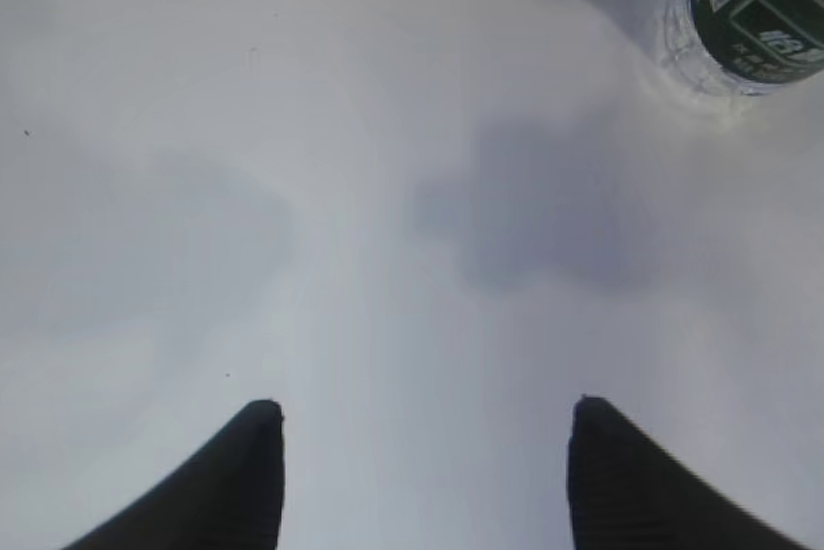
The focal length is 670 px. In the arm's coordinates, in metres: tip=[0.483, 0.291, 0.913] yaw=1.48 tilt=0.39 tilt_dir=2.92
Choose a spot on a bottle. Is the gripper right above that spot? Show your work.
Bottle: at (766, 22)
Going straight down, the gripper lands at: (402, 359)
Offset right in the image ≈ 0.108 m
Offset up in the image ≈ 0.109 m
Image right, in the arm's axes = (cos(yaw), sin(yaw)) = (cos(1.48), sin(1.48)) = (0.091, 0.996)
Image up, in the arm's axes = (-sin(yaw), cos(yaw)) = (-0.996, 0.091)
Move = offset right * image right + offset up * image up = 0.108 * (0.091, 0.996) + 0.109 * (-0.996, 0.091) = (-0.099, 0.117) m
Goal = tip + move = (0.483, 0.291) + (-0.099, 0.117) = (0.384, 0.408) m
Length of the move = sqrt((-0.099)^2 + 0.117^2) = 0.153 m
Lined up (within 0.02 m)? 0.153 >= 0.02, so no
